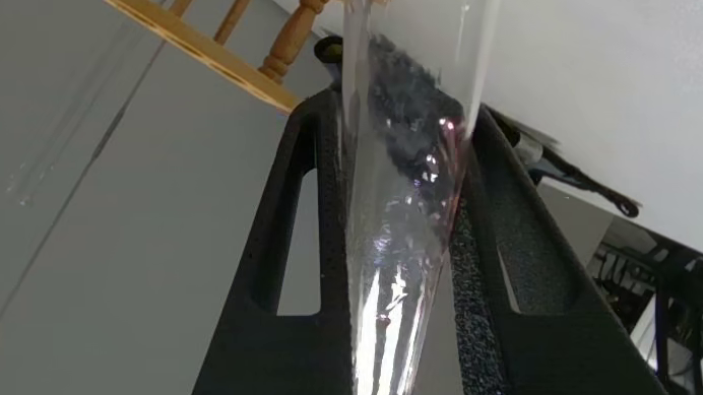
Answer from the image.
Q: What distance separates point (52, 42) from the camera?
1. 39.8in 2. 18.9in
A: 2
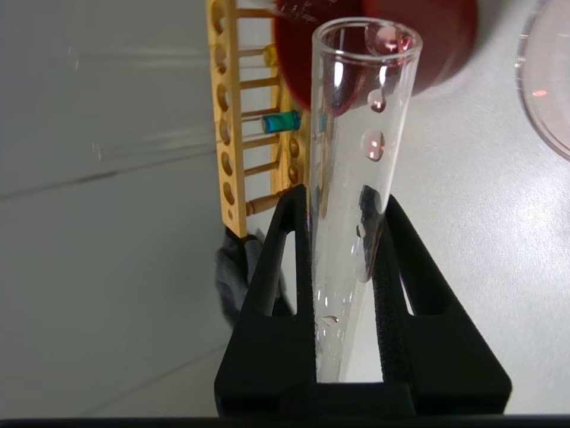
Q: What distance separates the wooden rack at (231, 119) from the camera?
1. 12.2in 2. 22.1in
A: 1
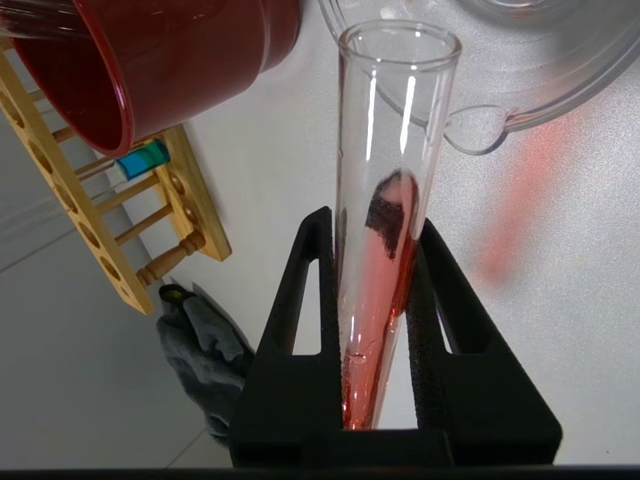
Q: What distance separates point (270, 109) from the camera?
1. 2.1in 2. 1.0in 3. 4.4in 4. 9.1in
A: 4
